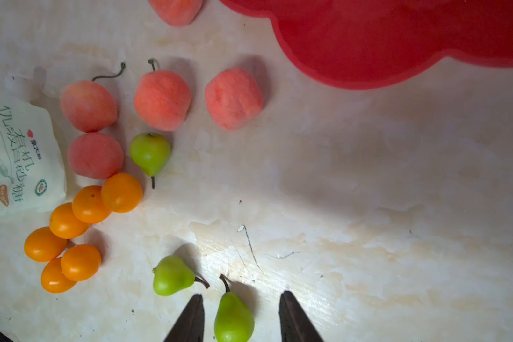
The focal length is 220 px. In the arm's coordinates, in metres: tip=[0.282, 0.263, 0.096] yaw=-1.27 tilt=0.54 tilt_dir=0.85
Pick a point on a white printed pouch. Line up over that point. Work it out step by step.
White printed pouch: at (0, 158)
Spot straight below the gripper: (270, 246)
Offset right in the picture ≈ -0.318 m
Offset up in the picture ≈ 0.073 m
Picture right, in the arm's axes = (cos(yaw), sin(yaw)) = (cos(-1.27), sin(-1.27)) = (0.296, -0.955)
Picture up, in the arm's axes = (-sin(yaw), cos(yaw)) = (0.955, 0.296)
Move = offset right × picture right + offset up × picture up = -0.318 × (0.296, -0.955) + 0.073 × (0.955, 0.296) = (-0.024, 0.325) m
Target = tip + move = (0.282, 0.263) + (-0.024, 0.325) = (0.258, 0.588) m
Distance to move = √((-0.024)² + 0.325²) = 0.326 m
Already lined up (within 0.02 m)? 0.326 ≥ 0.02, so no
